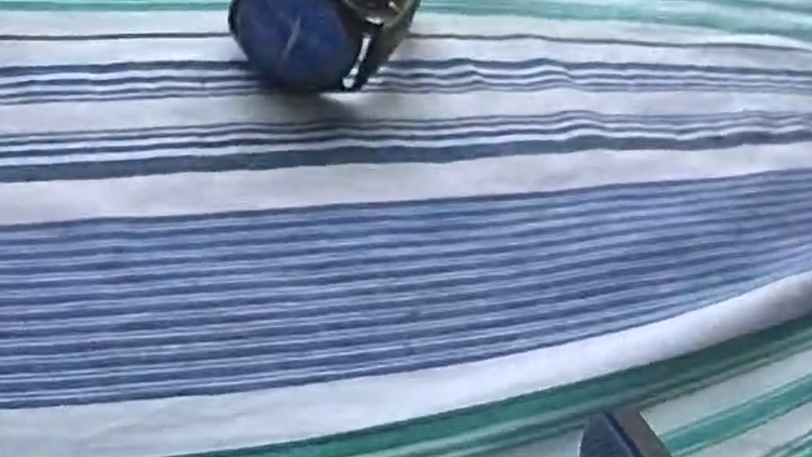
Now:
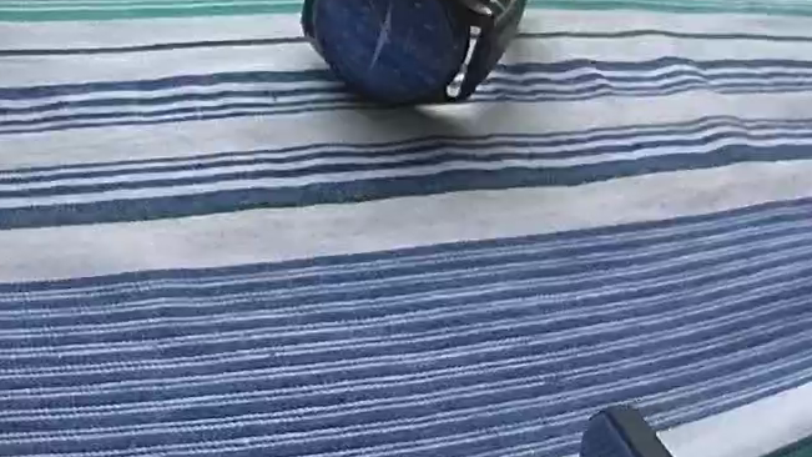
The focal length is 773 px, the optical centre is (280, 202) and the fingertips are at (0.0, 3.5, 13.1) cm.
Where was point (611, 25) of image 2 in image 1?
[494, 29]
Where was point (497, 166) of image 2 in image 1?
[381, 145]
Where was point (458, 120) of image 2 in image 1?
[351, 106]
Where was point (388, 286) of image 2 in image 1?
[287, 235]
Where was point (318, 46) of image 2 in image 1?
[240, 42]
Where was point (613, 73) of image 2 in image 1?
[488, 70]
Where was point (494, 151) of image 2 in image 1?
[380, 133]
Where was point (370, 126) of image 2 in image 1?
[279, 108]
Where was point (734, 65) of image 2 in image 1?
[601, 67]
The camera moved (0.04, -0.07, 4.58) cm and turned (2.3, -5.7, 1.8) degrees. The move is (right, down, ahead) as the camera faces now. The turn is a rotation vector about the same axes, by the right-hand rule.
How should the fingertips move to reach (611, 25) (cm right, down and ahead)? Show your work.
In image 1: (494, 29)
Lens distortion: too large to triangulate
Depth: about 22.6 cm
Right of the camera: about 10.6 cm
Down from the camera: about -5.6 cm
Offset = (right, down, depth) - fingertips = (10.6, -5.6, 22.6) - (0.0, 3.5, 13.1) = (10.6, -9.1, 9.5) cm
Would the fingertips close on that exact spot? no
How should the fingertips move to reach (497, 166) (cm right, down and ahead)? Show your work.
In image 1: (381, 145)
Lens distortion: too large to triangulate
Depth: about 18.1 cm
Right of the camera = (x - centre x) * depth / focal length = (497 - 280) * 18.1 / 773 = 5.1 cm
Down from the camera = (y - centre y) * depth / focal length = (166 - 202) * 18.1 / 773 = -0.8 cm
Offset = (right, down, depth) - fingertips = (5.1, -0.8, 18.1) - (0.0, 3.5, 13.1) = (5.1, -4.3, 5.0) cm
Would the fingertips close on that exact spot? no
